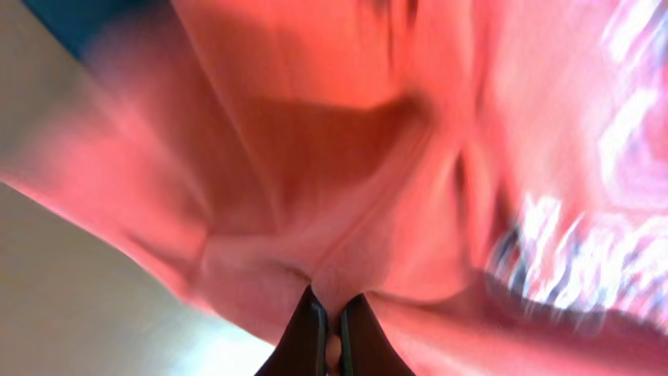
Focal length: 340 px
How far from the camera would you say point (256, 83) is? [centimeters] Somewhere near 14.7 cm.
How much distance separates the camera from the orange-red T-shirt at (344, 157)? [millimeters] Around 154 mm.
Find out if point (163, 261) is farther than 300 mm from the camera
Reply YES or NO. NO
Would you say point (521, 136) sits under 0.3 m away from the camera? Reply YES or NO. YES
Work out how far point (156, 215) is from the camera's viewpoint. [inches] Somewhere near 6.1 in.
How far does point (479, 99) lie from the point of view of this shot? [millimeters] Around 150 mm.
